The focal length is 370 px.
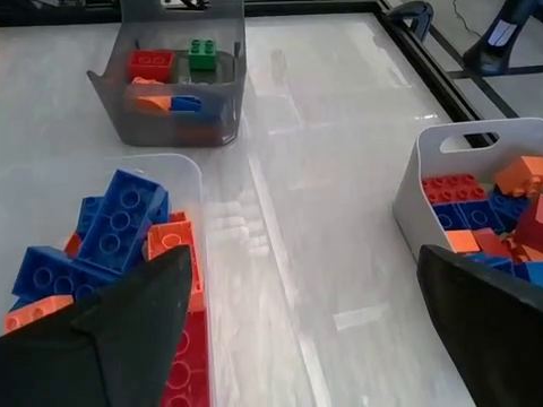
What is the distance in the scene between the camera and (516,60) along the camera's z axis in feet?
7.086

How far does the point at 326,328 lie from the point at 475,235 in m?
0.143

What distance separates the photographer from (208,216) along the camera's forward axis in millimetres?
333

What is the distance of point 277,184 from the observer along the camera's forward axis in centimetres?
36.2

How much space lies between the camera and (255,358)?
0.261 meters

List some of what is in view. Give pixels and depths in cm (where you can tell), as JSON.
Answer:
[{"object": "blocks", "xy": [117, 222], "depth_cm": 24.3}, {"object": "trays", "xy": [476, 147]}]

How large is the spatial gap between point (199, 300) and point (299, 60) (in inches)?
15.13

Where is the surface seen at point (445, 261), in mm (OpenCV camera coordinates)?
(44, 15, 93)

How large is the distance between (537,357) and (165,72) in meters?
0.451

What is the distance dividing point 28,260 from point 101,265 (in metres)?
0.050

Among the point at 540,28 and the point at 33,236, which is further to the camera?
the point at 540,28

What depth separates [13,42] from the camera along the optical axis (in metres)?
0.489

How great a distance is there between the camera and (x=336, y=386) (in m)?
0.254

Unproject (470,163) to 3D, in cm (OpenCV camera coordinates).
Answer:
(18.4, -3.7, 34.0)

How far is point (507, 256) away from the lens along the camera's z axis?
0.944 feet

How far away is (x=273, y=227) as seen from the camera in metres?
0.331

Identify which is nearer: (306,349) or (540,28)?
(306,349)

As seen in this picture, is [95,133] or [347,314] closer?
[347,314]
